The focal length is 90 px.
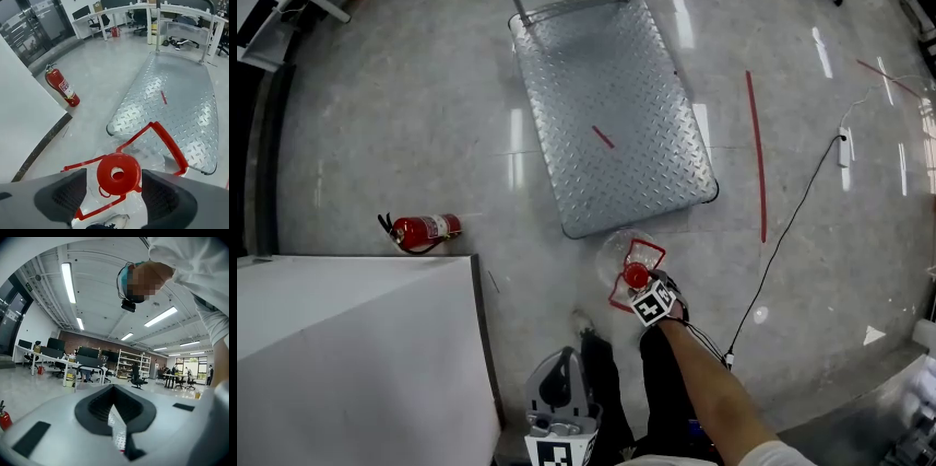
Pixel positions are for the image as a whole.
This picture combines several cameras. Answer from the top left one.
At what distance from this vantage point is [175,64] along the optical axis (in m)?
0.725

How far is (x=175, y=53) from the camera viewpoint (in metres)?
1.229

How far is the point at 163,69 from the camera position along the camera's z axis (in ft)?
2.290

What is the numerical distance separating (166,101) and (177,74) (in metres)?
0.344

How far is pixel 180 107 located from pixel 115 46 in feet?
6.009

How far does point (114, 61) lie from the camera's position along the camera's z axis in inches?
50.44

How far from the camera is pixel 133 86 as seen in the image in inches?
25.04

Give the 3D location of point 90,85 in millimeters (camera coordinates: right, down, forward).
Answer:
(-280, -350, 1066)

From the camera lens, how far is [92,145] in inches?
26.09

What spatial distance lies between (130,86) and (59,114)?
0.628 metres

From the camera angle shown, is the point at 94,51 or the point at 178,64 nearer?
the point at 178,64

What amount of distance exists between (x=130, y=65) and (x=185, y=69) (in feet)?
2.157

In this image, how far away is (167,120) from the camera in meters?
0.448

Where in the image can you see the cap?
(119,173)

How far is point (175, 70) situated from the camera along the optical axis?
67.1 cm

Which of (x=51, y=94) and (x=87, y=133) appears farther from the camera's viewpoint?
(x=51, y=94)

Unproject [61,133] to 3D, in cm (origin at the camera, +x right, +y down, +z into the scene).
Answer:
(-49.3, 16.7, 77.4)
